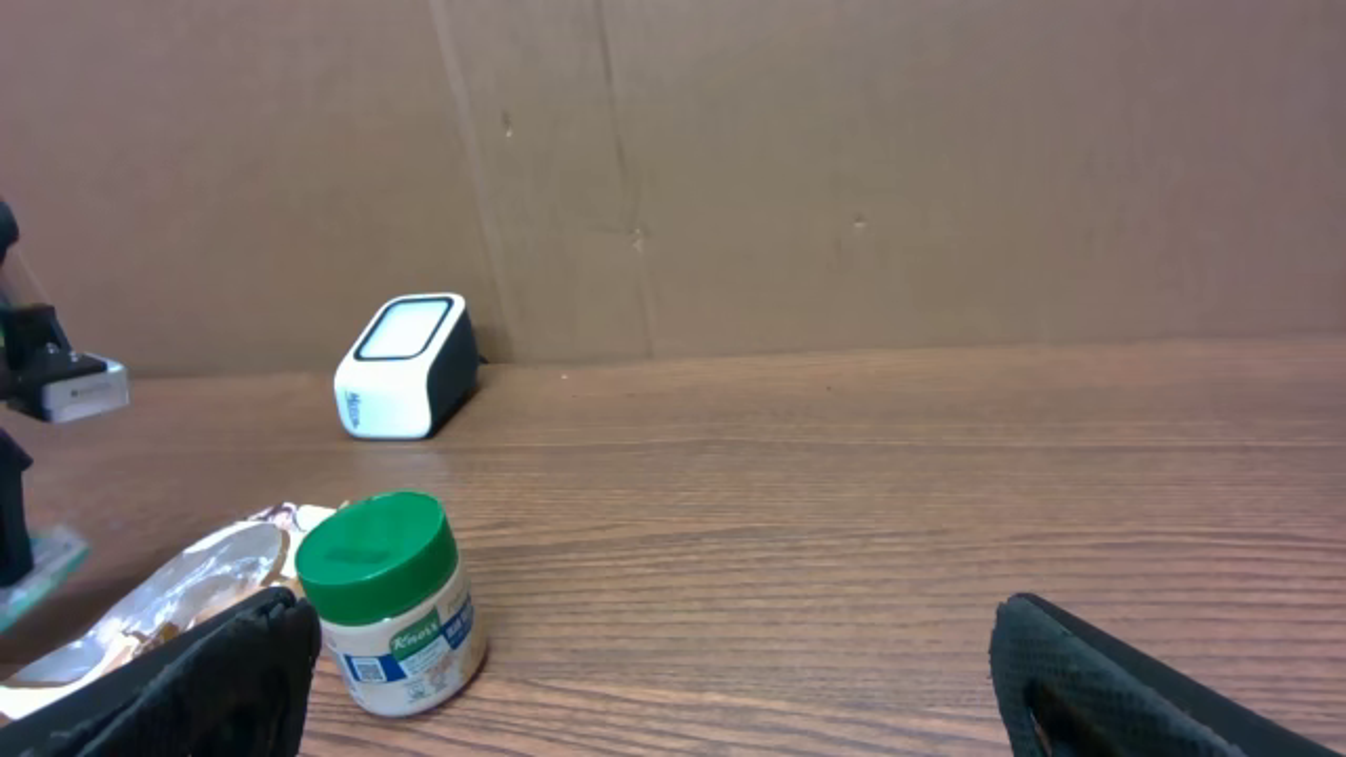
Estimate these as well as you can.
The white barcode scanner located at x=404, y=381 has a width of 4.5 in.
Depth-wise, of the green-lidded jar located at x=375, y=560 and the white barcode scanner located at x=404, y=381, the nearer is the green-lidded jar.
